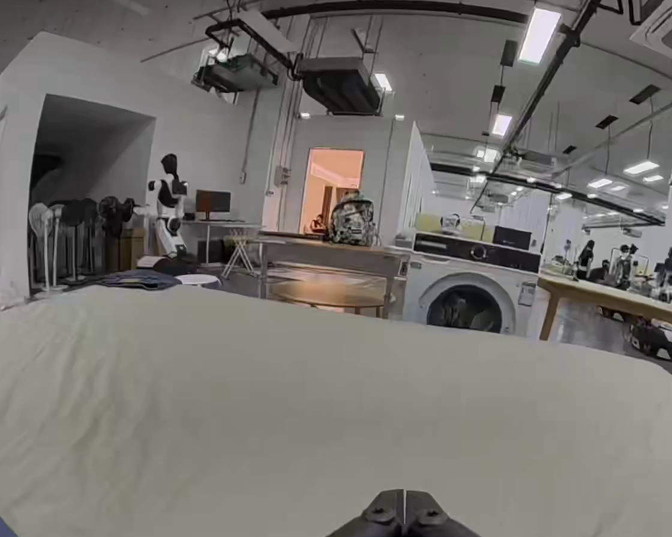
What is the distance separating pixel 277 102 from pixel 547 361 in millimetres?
6675

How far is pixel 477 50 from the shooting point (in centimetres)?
615.5

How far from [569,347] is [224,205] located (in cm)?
587.9

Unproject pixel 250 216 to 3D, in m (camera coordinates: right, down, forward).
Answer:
(-1.621, -1.010, 6.413)

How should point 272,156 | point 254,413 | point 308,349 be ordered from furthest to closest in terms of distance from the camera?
1. point 272,156
2. point 308,349
3. point 254,413

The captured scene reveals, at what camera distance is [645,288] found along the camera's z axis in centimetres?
454.5

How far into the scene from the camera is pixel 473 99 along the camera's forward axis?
7.965 meters

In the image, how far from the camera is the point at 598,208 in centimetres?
647.3

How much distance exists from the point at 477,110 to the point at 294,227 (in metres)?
5.626

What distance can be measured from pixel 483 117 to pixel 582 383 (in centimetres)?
915.1

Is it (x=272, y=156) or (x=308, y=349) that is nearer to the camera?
(x=308, y=349)

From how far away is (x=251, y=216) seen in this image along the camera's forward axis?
21.030ft

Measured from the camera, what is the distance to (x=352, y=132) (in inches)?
259.59

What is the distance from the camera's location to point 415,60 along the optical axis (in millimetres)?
7184

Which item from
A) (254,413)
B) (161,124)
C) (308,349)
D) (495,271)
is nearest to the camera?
(254,413)

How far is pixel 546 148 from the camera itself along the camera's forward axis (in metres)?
7.719

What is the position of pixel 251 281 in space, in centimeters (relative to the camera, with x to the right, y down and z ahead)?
(-122.2, 16.1, 487.4)

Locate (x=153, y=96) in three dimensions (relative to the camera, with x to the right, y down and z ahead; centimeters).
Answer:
(-281.2, -270.2, 444.6)

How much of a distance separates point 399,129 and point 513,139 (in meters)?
2.971

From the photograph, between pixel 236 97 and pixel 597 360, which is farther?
pixel 236 97

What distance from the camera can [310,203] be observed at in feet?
24.278

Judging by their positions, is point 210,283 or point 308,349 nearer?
point 308,349

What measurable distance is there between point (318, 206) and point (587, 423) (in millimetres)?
7173
